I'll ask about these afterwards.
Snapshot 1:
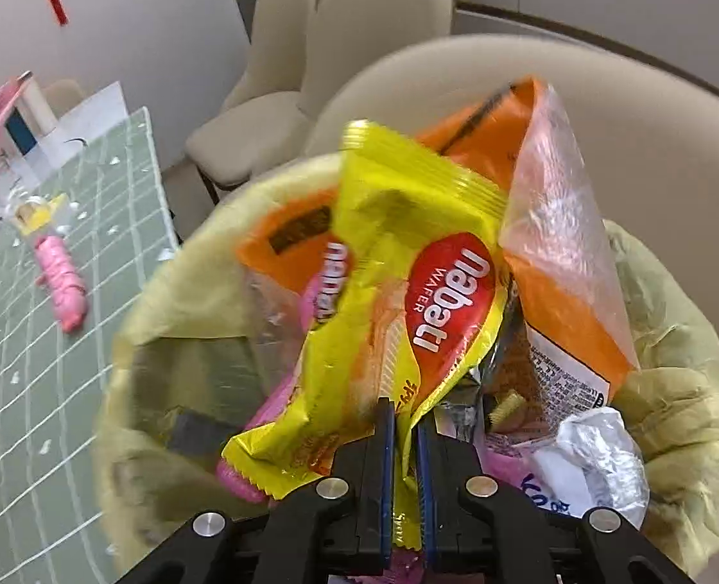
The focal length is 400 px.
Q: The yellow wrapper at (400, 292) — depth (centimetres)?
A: 10.6 centimeters
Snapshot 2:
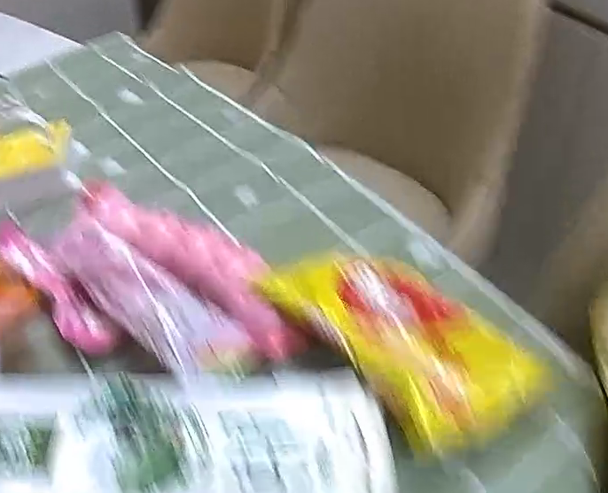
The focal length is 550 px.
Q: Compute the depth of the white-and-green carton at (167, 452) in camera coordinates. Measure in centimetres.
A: 16.6 centimeters
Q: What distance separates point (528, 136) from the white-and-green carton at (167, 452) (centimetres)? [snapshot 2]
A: 92.4 centimeters
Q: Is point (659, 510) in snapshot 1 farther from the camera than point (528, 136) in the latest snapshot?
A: no
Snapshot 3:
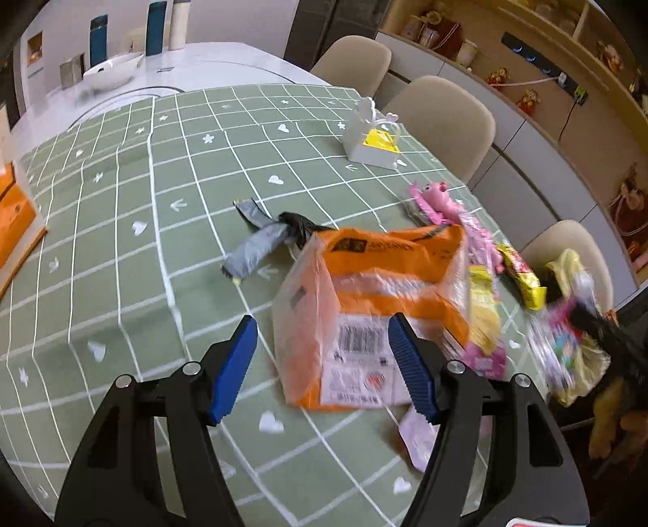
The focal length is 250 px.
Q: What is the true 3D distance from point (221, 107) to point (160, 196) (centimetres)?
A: 20.0 centimeters
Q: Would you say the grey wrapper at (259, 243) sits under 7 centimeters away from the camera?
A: no
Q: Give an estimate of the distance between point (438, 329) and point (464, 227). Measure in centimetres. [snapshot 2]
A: 53.8 centimeters
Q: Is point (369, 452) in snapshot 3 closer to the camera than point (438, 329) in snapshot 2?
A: yes
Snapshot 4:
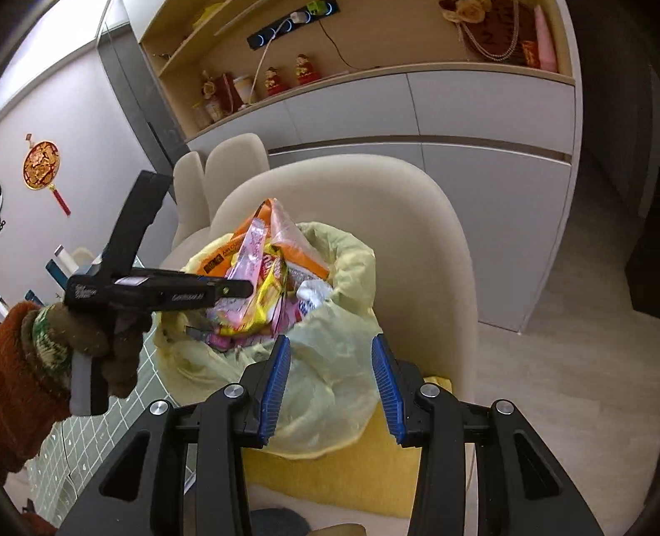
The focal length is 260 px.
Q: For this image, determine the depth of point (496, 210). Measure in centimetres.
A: 60.1 centimeters
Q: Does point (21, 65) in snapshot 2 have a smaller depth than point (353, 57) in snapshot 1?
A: yes
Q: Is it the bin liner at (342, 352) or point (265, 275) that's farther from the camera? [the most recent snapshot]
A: point (265, 275)
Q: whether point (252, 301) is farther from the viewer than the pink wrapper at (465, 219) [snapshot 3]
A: no
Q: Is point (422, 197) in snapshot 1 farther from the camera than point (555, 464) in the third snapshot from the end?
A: no
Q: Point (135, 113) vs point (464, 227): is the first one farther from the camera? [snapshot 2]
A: no
